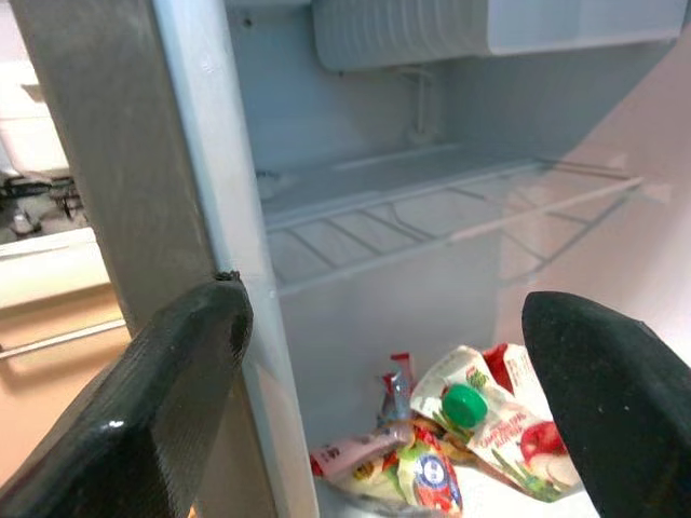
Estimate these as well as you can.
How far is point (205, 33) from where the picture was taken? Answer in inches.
3.5in
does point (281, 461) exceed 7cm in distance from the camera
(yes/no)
yes
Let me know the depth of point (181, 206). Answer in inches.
3.7in
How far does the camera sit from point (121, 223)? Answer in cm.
9.2cm
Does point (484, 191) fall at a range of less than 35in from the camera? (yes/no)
yes
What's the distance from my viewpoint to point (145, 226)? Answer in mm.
94mm
